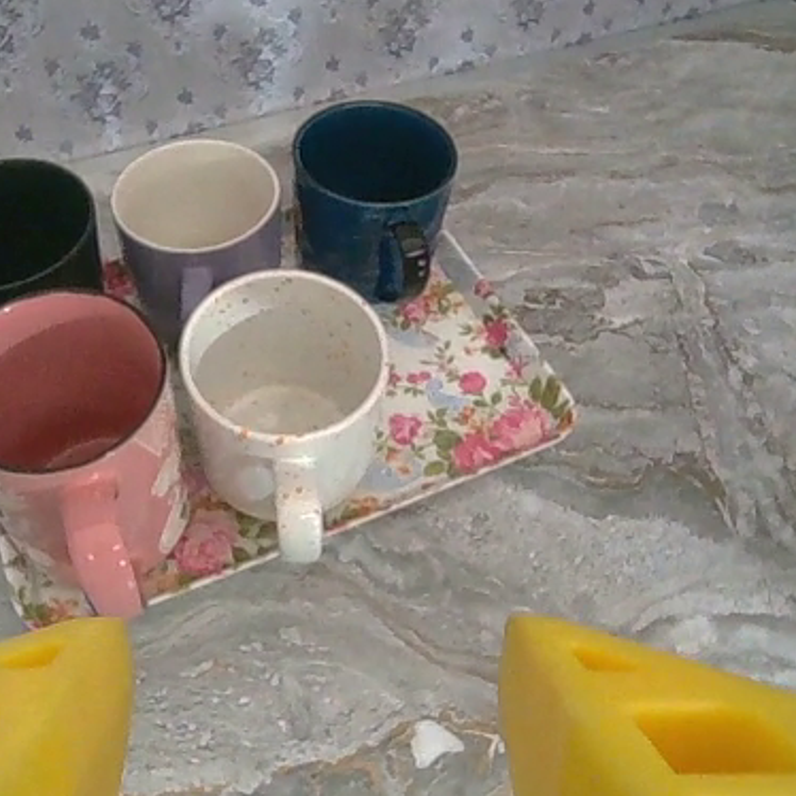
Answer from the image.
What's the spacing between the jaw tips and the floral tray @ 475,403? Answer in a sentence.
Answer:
It's 37.4cm.
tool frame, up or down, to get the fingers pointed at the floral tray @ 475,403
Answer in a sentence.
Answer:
Go down.
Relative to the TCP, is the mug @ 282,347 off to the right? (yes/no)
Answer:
No
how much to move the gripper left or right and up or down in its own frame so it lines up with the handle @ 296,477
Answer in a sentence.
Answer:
Move the gripper 0.7cm left and 11.7cm down.
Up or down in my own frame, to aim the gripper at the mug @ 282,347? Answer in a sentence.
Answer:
The gripper should go down.
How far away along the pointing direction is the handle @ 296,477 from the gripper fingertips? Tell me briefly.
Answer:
Around 20.9cm forward.
